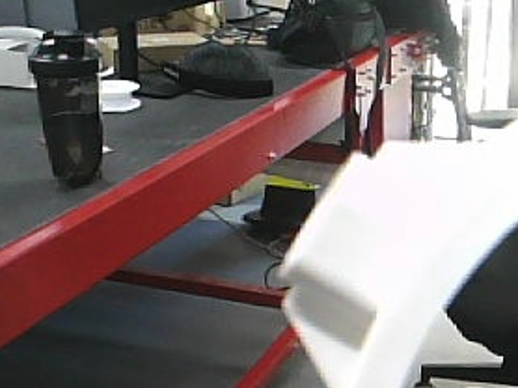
Prompt: 11 centimetres of clearance, enough for the dark bottle?
Response: yes

Prompt: Work out how long the dark bottle is. Write numbers in words.
Response: twenty centimetres

